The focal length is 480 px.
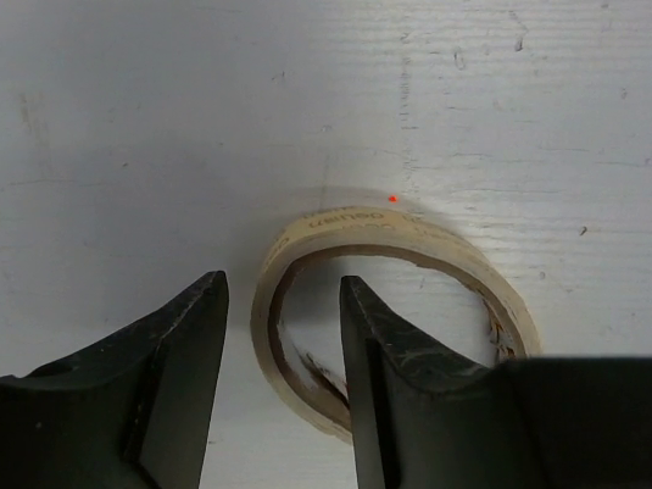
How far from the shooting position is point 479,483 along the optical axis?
4.7cm

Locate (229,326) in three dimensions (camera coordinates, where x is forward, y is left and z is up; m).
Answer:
(0.163, 0.033, -0.028)

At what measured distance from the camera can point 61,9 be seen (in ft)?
0.404

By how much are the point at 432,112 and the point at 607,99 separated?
51 mm

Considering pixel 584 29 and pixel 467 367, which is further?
pixel 584 29

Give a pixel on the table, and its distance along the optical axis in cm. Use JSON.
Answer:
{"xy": [102, 81], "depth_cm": 13.1}

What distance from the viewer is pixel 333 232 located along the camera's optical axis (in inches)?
5.36

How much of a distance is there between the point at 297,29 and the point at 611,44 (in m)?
0.088

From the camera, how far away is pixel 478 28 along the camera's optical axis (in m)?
0.132

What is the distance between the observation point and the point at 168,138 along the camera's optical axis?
0.138 m

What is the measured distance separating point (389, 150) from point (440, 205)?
0.079ft

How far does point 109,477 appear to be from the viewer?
67 millimetres

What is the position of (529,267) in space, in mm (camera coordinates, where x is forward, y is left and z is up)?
(161, -67, -8)

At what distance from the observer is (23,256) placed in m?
0.149

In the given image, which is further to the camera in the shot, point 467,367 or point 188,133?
point 188,133

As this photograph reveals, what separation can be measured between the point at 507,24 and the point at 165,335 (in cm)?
12.0

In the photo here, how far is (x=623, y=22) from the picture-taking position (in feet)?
0.440

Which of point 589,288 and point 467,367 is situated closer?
point 467,367
